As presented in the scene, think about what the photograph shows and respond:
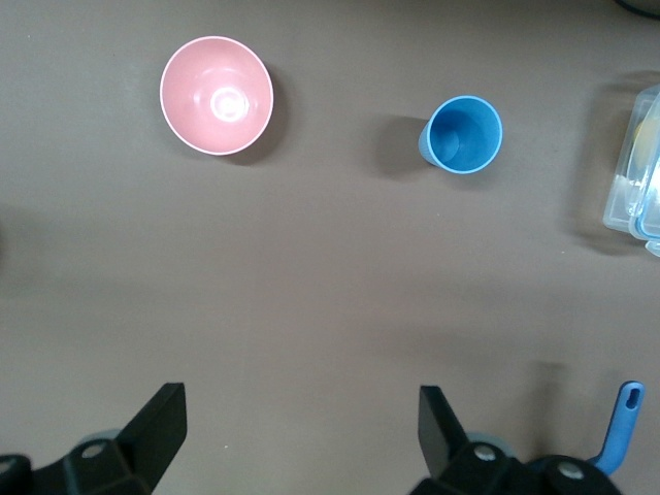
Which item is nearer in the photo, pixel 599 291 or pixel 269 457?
pixel 599 291

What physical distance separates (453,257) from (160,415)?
1.621ft

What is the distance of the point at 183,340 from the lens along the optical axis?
58.4 cm

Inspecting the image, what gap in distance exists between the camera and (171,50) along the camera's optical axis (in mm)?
515

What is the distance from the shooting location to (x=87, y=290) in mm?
570

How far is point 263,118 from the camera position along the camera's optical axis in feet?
1.637

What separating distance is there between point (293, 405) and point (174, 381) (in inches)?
7.16

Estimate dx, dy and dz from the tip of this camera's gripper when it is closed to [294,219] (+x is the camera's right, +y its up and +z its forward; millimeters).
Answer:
(-42, 101, 390)

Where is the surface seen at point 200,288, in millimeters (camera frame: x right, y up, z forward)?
(-189, -56, 571)

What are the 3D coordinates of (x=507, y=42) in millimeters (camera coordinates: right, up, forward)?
(229, 270, 517)

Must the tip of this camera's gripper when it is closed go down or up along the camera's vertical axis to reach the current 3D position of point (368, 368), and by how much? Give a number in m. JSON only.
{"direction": "down", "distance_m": 0.118}

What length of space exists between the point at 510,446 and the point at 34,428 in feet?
2.417

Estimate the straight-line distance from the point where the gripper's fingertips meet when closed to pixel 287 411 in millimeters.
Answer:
484

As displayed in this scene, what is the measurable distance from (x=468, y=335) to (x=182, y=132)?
0.482m

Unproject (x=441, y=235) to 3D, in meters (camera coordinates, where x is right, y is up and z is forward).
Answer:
(0.153, 0.019, 0.559)

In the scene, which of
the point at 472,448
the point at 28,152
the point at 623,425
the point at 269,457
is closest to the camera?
the point at 472,448

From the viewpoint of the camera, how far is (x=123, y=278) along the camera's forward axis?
56.8 cm

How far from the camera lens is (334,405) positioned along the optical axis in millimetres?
604

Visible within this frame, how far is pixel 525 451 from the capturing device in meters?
0.619

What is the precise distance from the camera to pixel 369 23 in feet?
1.679

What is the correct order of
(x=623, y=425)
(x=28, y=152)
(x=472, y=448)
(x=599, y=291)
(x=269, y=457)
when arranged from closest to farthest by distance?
(x=472, y=448) → (x=623, y=425) → (x=28, y=152) → (x=599, y=291) → (x=269, y=457)

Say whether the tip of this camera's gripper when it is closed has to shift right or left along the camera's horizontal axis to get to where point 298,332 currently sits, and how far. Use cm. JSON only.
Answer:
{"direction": "left", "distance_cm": 3.9}

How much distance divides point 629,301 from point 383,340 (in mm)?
365

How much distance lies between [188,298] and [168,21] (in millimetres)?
371

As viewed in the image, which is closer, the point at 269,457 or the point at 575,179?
the point at 575,179

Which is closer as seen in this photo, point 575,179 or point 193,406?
point 575,179

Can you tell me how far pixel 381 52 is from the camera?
518mm
